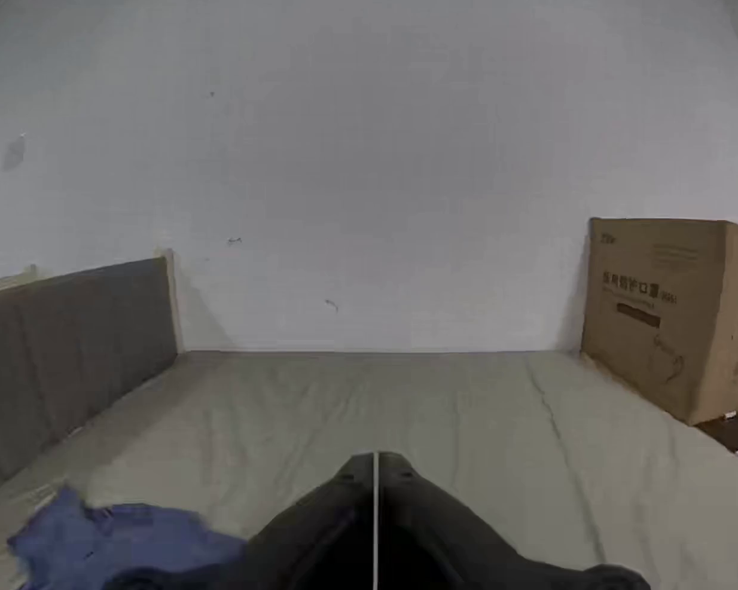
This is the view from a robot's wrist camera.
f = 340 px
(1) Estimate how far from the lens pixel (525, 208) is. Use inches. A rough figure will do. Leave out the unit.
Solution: 41
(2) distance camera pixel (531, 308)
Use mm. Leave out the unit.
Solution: 1105
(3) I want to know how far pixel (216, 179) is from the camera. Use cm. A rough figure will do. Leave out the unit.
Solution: 105
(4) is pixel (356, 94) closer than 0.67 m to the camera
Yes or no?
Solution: No
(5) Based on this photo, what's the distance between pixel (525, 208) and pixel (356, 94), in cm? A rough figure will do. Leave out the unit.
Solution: 68
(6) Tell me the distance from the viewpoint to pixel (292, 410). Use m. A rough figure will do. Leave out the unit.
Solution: 0.73
